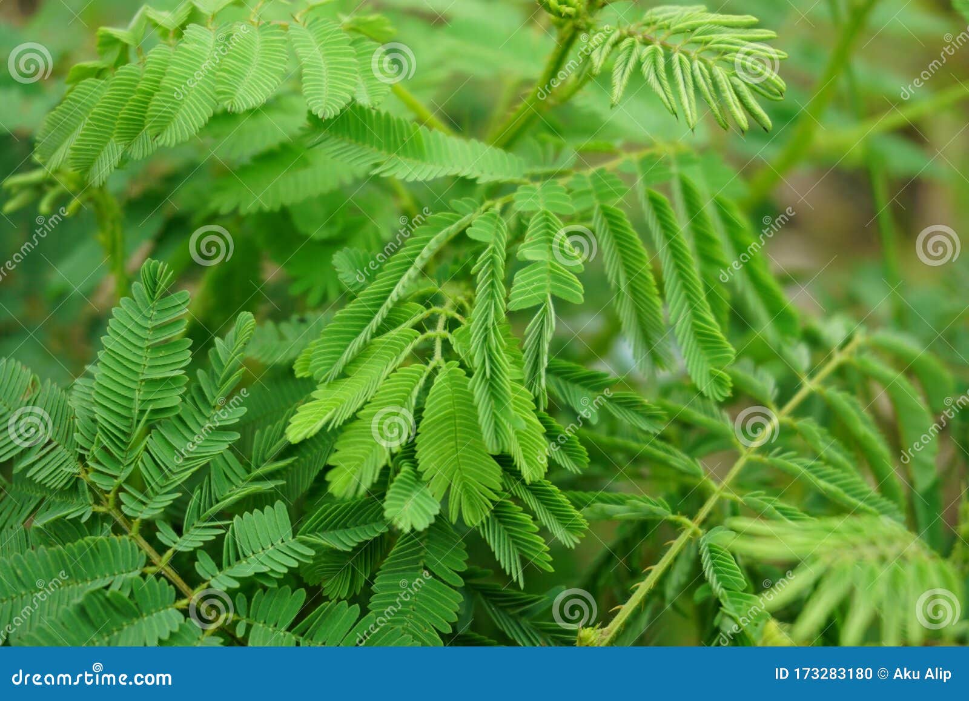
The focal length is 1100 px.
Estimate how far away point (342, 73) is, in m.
0.221
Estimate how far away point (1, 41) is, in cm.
29.4
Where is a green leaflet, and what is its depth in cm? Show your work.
Position in the image: (490, 334)
Edges: (487, 211), (494, 452)
Size in the image = sqrt((494 - 487)^2 + (452 - 211)^2) = 241 px
Real size: about 4.5 cm
Distance from the camera = focal length * real size / size in the image = 1100 * 4.5 / 241 = 20.5 cm
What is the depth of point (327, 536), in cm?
21.2
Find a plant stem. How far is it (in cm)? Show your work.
Position in the image: (714, 497)
Edges: (598, 644), (860, 334)
Size in the image = sqrt((860 - 598)^2 + (644 - 334)^2) = 406 px
Real size: about 8.5 cm
Distance from the camera = focal length * real size / size in the image = 1100 * 8.5 / 406 = 23.0 cm
